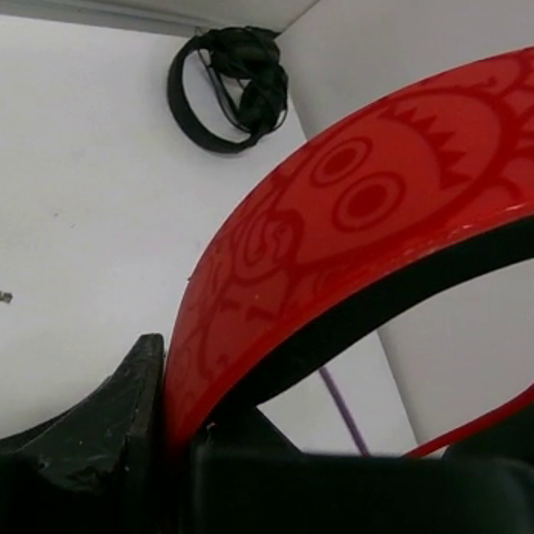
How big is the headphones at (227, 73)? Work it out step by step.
Actual span ≈ 16.7 cm
Opposite edges: (227, 28), (227, 154)
Span in pixels = 154 − 28 = 126 px
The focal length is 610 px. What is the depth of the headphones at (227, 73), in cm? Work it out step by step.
Distance from the camera = focal length × actual span / span in pixels = 610 × 16.7 / 126 = 80.8 cm
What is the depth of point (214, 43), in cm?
79.5
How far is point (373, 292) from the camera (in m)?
0.076
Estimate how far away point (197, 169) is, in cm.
78.2
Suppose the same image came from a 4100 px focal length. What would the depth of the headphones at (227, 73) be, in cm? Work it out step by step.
Distance from the camera = focal length × actual span / span in pixels = 4100 × 16.7 / 126 = 543.4 cm
